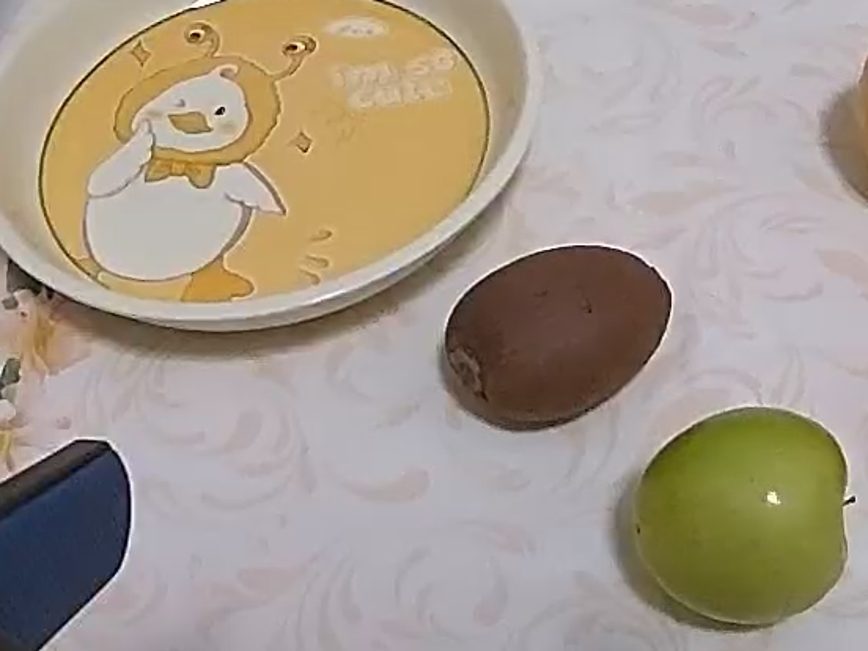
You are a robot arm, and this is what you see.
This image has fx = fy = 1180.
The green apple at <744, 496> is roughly 52 mm across.
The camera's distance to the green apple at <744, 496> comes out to 273 mm.
